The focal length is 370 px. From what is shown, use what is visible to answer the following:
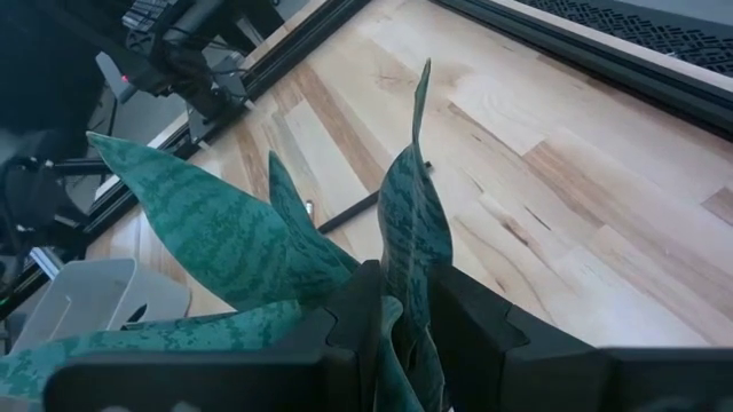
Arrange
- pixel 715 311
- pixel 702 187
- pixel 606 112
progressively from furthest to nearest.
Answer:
pixel 606 112 > pixel 702 187 > pixel 715 311

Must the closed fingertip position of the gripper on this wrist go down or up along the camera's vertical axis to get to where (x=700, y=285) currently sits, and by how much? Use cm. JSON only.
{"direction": "down", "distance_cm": 2.8}

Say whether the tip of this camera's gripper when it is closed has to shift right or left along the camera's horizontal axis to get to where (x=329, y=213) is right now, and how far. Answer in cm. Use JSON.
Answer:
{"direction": "left", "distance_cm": 5.4}

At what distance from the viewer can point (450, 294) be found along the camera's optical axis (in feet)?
0.263

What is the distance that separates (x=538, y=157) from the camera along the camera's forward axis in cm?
32.1

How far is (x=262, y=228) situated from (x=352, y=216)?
0.242 m

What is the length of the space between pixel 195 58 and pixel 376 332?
25.62 inches

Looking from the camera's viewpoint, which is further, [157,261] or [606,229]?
[157,261]

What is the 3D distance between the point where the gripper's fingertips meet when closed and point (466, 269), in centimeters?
20.8

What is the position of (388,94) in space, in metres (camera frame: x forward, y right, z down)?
(0.471, 0.026, -0.144)

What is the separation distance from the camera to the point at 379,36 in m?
0.552

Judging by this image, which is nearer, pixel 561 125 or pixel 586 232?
pixel 586 232

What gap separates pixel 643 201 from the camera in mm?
262

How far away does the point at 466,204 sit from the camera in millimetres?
334

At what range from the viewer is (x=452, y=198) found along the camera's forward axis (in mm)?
344

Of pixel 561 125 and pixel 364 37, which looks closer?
pixel 561 125

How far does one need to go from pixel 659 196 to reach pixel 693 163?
34 mm

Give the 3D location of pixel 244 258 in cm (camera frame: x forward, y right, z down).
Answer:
(15.4, -5.2, 2.1)

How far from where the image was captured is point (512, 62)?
0.393m

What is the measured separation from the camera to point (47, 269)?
615mm

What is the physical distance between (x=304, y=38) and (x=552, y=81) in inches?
17.43

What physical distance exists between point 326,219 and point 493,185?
0.589 feet

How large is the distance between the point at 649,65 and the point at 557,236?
16.0 cm

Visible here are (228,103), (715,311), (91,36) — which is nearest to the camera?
(715,311)

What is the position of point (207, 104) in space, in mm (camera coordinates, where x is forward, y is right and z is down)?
(632, -274, -177)

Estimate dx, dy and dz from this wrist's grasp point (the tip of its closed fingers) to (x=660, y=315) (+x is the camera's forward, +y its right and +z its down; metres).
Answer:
(0.116, 0.169, 0.047)

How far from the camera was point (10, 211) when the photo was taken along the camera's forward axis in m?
0.370
